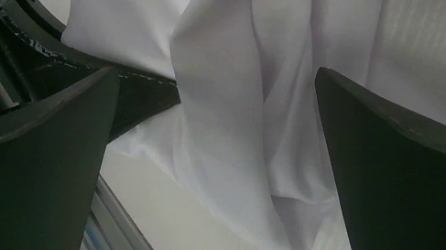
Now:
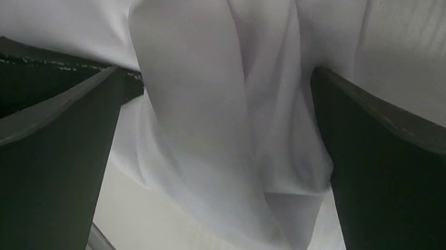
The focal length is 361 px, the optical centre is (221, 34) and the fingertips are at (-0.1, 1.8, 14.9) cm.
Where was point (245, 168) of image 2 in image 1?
[257, 173]
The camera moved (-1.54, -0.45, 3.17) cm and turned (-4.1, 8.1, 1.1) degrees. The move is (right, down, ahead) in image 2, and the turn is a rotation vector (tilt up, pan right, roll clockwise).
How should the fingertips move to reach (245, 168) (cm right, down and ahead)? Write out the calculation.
Same point in image 1: (257, 173)
Lens distortion: small
Without the rotation = (257, 173) rotated by (4.1, -8.1, -1.1) degrees = (208, 143)
Parallax in x = 208 - 245 = -37 px
Pixels from centre = 208 - 221 = -13 px
Depth = (focal length × move right - pixels from centre × move ahead) / parallax = (361 × (-1.54) - (-13) × 3.17) / (-37) = (-555.94 - (-41.21)) / (-37) = -514.73 / (-37) = 13.9 cm
Right of the camera = (x - centre x) × depth / focal length = (245 - 221) × 13.9 / 361 = 0.9 cm
Down from the camera = (y - centre y) × depth / focal length = (168 - 34) × 13.9 / 361 = 5.2 cm
From the fingertips = (right, down, depth) - fingertips = (0.9, 5.2, 13.9) - (-0.1, 1.8, 14.9) = (1.0, 3.4, -1.0) cm
Would the fingertips close on that exact spot? maybe
